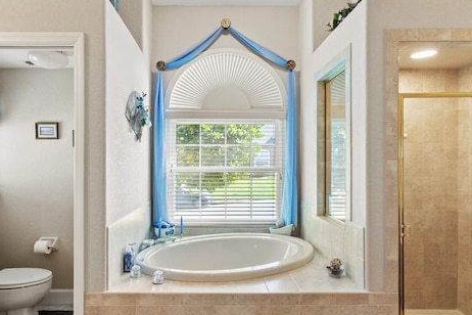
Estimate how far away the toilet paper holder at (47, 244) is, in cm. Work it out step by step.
Endpoints: (33, 245), (56, 245)
Physical span ≈ 21.9 cm
Span in the image = 56 − 33 = 23 px
Focal length ≈ 340 px
Depth = focal length × physical span ÷ span in the image = 340 × 21.9 ÷ 23 = 323.7 cm
